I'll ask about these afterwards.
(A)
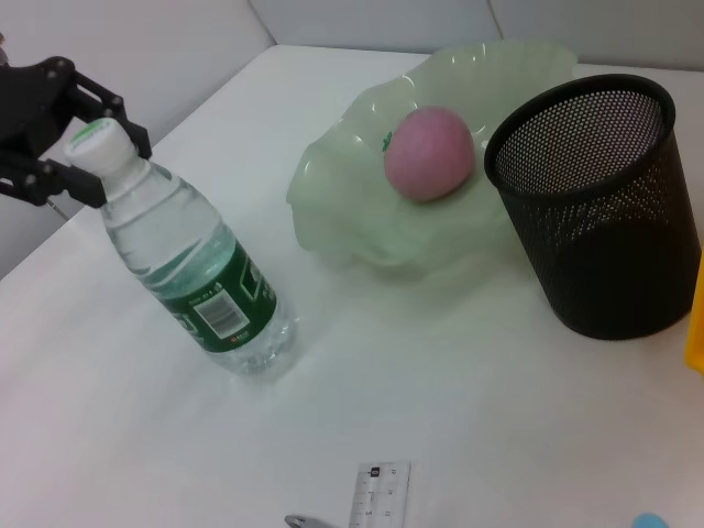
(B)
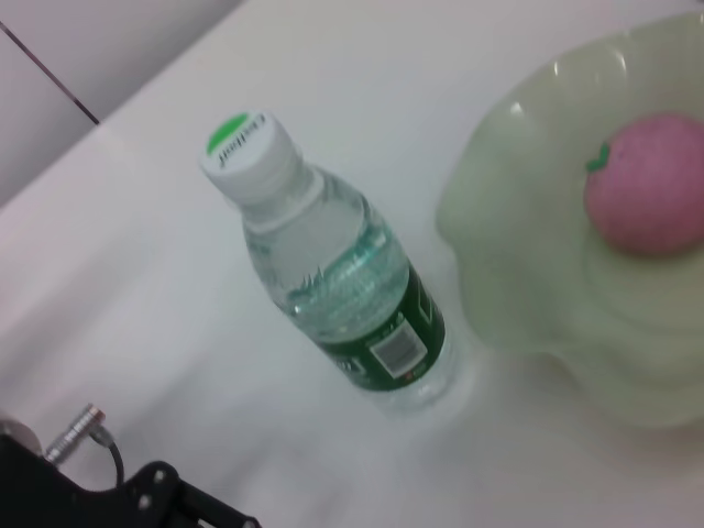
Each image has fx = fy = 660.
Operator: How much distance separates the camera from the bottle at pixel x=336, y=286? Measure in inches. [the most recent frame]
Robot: Looks like 10.4 inches.
